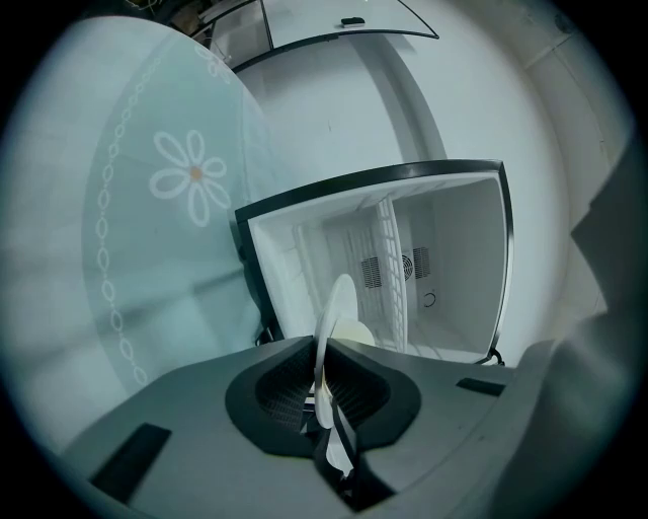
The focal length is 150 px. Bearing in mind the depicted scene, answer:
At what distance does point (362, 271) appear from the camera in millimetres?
402

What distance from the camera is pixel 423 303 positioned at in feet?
1.310

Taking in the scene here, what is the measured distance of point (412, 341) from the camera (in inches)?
12.94

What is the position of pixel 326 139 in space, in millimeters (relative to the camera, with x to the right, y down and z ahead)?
(12, -625, 676)

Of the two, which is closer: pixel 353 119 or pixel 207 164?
pixel 207 164

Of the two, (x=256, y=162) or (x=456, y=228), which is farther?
(x=256, y=162)

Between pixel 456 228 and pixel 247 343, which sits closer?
pixel 247 343

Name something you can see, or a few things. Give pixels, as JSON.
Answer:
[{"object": "plate", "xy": [335, 325]}]

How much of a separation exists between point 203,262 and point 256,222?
0.294 ft

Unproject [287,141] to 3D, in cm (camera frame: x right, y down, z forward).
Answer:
(-19.9, -63.5, 69.1)

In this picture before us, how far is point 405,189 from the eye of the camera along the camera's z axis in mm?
191

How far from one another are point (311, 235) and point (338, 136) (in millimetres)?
651

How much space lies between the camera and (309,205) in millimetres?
188

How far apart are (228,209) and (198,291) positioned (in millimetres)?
142

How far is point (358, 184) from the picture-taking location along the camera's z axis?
175mm

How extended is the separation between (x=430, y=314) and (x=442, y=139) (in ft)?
2.547

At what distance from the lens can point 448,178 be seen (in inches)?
6.34

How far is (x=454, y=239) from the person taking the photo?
0.956 ft
